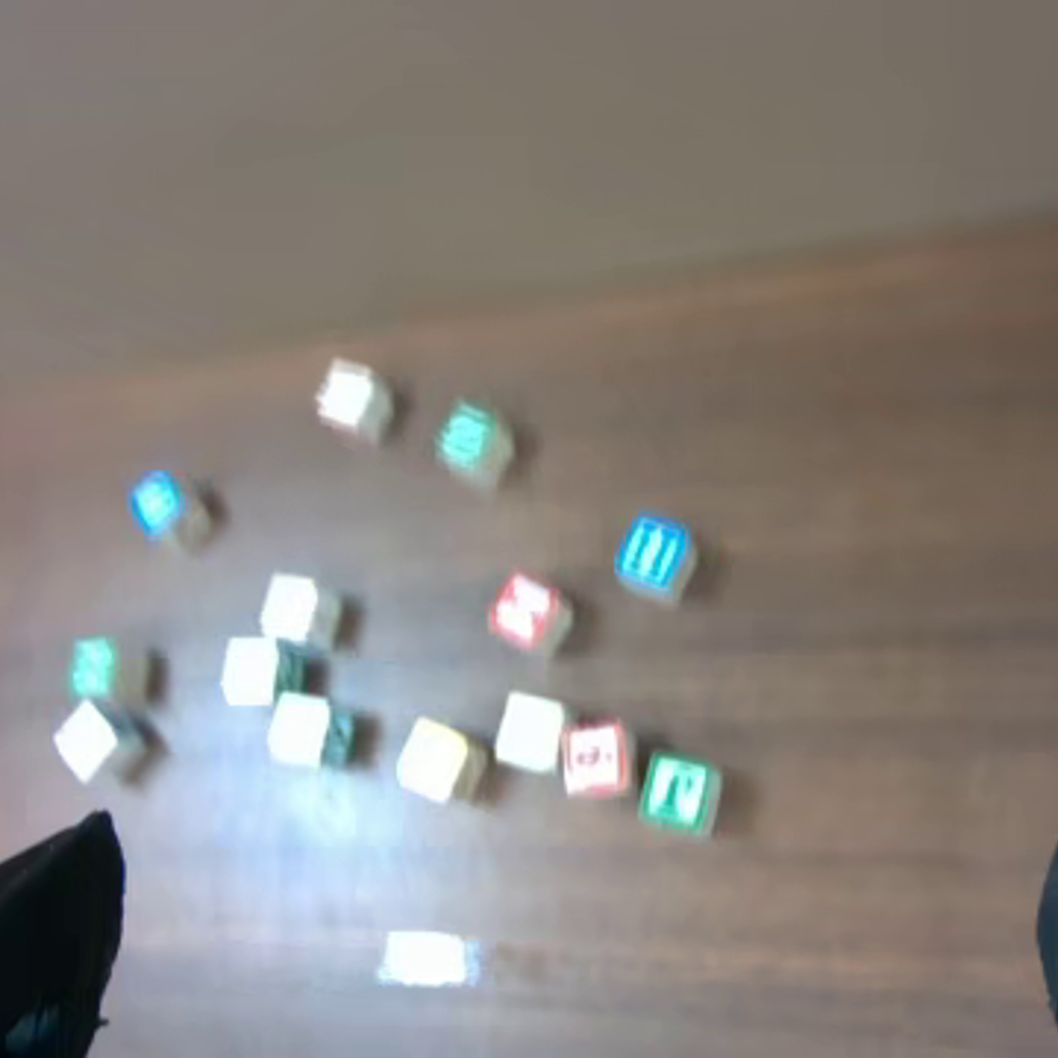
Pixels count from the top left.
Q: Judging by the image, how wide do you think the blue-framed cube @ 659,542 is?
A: approx. 3.9 centimetres
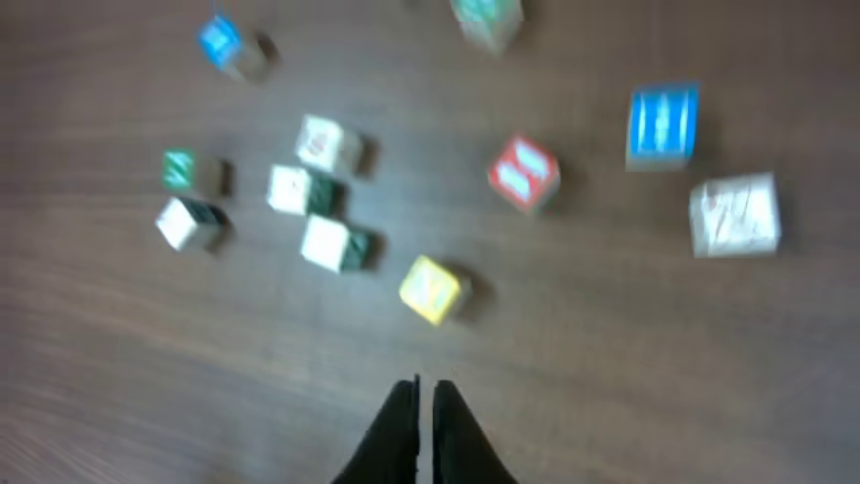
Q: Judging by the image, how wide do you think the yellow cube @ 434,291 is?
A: approx. 3.7 centimetres
